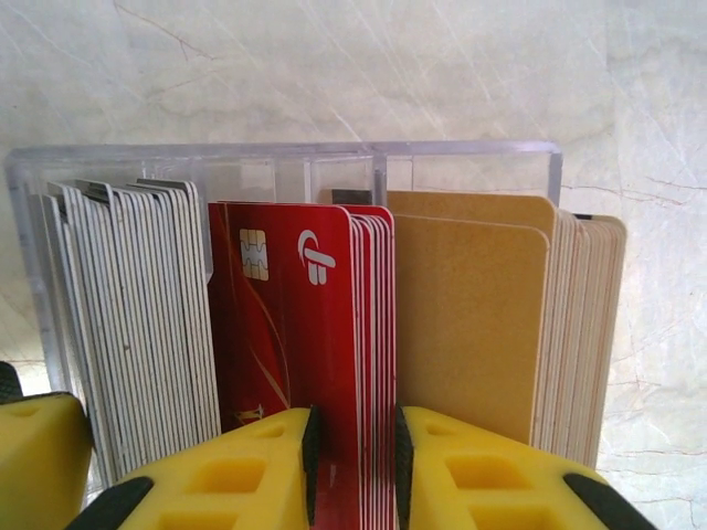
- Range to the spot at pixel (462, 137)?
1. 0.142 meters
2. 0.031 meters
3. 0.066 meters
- 1. 0.142 meters
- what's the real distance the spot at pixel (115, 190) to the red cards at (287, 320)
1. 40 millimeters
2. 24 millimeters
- 1. 40 millimeters
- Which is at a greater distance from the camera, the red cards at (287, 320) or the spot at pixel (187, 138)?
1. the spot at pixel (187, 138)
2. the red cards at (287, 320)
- 1. the spot at pixel (187, 138)
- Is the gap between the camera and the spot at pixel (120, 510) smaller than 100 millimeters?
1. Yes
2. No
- 1. Yes
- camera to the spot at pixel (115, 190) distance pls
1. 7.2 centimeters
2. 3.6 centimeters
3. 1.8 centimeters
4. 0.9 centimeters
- 1. 7.2 centimeters
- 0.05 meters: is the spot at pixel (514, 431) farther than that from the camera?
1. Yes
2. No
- 1. Yes
